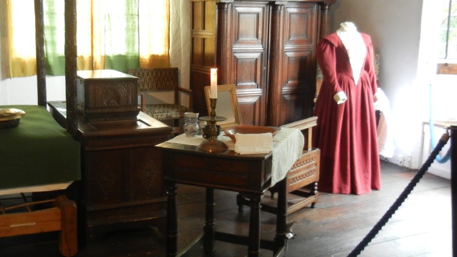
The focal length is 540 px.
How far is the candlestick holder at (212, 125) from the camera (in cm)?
274.5
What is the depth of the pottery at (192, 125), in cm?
297.0
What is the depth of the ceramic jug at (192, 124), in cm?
297.0
